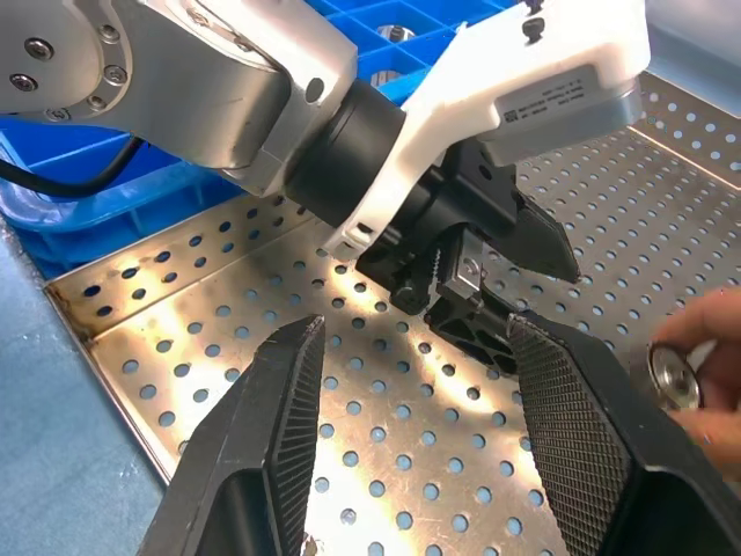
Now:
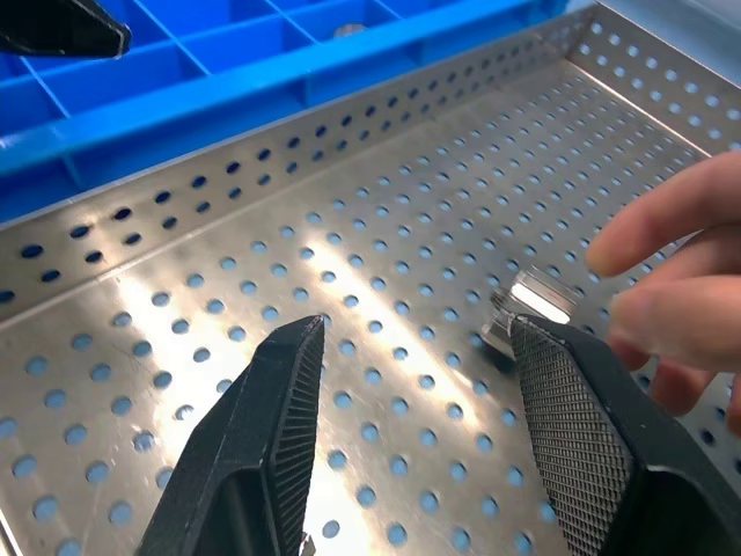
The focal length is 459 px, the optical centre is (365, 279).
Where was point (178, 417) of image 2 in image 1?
hidden
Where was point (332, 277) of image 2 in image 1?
[341, 303]
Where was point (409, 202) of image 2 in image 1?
hidden
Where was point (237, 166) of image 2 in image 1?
[256, 211]
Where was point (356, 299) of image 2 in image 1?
[362, 321]
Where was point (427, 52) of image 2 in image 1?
hidden
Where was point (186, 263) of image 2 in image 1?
[214, 297]
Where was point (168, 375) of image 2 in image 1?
[205, 392]
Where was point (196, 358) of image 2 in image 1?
[227, 377]
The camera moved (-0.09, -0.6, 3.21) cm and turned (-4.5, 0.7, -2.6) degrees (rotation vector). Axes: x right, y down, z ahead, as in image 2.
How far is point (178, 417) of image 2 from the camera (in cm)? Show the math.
Same point in image 1: hidden, so can't triangulate
Depth ≈ 16.6 cm
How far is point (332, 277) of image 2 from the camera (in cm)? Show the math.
Same point in image 1: (341, 303)
Lens distortion: small
Corrected for the turn = (341, 303) rotated by (4.5, -0.7, 2.6) degrees = (335, 266)
Shift in y = 266 − 277 = -11 px
Pixels from centre = 266 − 279 = -13 px
Depth = (focal length × move down − pixels from centre × move ahead) / shift = (459 × (-0.6) − (-13) × 3.21) / (-11) = (-275.4 − (-41.73)) / (-11) = -233.67 / (-11) = 21.2 cm
